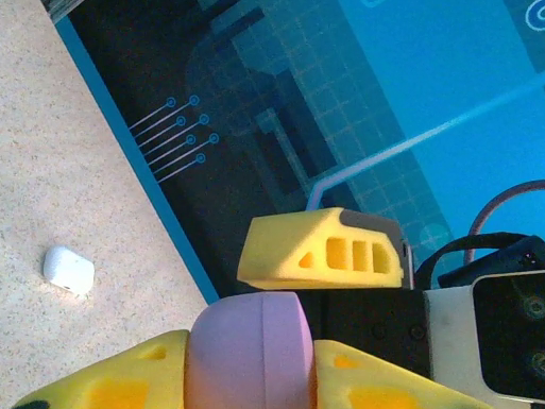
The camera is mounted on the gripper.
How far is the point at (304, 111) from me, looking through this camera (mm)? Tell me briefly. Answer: The point at (304, 111) is at a depth of 677 mm.
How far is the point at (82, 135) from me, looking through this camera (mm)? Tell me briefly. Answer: The point at (82, 135) is at a depth of 592 mm.
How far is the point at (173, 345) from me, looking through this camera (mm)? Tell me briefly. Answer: The point at (173, 345) is at a depth of 79 mm.
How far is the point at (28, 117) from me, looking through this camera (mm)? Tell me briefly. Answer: The point at (28, 117) is at a depth of 506 mm.
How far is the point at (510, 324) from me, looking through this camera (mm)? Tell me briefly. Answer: The point at (510, 324) is at a depth of 150 mm.
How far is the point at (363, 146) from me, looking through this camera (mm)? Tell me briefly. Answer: The point at (363, 146) is at a depth of 670 mm.
